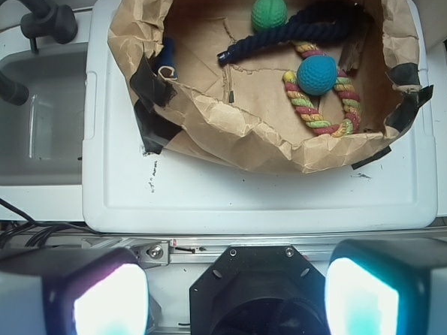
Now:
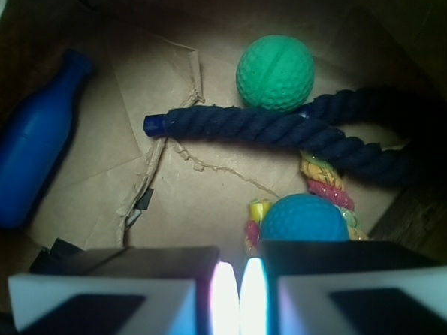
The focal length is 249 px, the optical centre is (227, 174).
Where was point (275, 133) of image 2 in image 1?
[282, 34]
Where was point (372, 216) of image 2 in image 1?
[336, 60]
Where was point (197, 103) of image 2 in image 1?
[234, 43]
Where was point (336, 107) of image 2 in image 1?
[300, 18]
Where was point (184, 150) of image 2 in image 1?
[239, 67]
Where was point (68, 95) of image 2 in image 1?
[171, 61]
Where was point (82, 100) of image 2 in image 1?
[174, 64]
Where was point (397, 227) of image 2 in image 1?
[348, 57]
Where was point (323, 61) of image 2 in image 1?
[285, 2]
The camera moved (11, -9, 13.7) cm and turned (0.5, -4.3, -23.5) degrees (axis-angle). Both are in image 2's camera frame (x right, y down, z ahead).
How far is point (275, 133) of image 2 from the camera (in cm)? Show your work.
Match in image 1: (282, 34)
Lens distortion: too large to triangulate
Depth ≈ 11.8 cm
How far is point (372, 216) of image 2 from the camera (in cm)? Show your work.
Match in image 1: (336, 60)
Lens distortion: small
Without the rotation = (336, 60) rotated by (-0.5, 4.3, 23.5) degrees = (396, 117)
Parallax in y = 117 − 216 = -99 px
Pixels from centre = 117 − 174 = -57 px
Depth = (focal length × move down − pixels from centre × move ahead) ÷ parallax = (249 × (-9) − (-57) × 13.7) ÷ (-99) = (-2241 − (-780.9)) ÷ (-99) = -1460.1 ÷ (-99) = 14.7 cm
